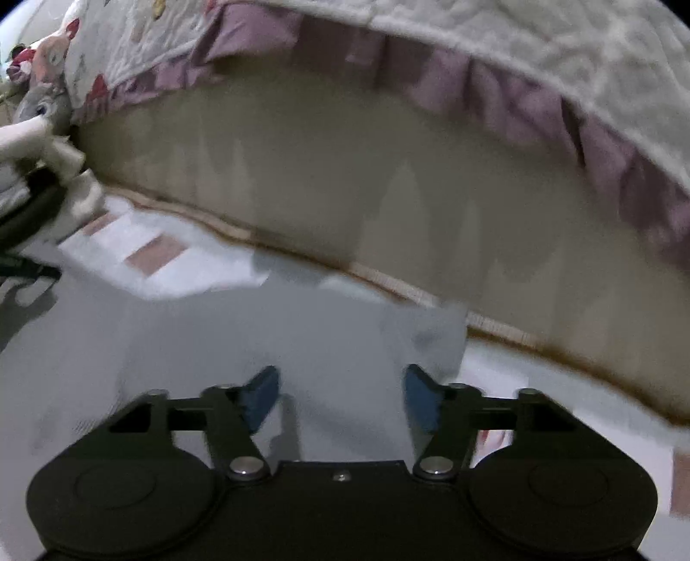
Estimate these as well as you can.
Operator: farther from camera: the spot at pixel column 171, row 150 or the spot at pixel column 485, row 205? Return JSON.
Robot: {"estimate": "spot at pixel column 171, row 150"}
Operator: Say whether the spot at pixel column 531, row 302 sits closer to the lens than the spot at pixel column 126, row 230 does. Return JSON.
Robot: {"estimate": true}
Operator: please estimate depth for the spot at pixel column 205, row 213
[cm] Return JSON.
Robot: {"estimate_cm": 40.0}
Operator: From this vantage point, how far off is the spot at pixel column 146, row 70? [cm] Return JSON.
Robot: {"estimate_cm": 28.4}
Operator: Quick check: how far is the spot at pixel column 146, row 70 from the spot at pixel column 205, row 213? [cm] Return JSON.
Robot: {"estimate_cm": 22.8}
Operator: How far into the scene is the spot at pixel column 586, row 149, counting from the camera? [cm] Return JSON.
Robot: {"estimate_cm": 13.1}
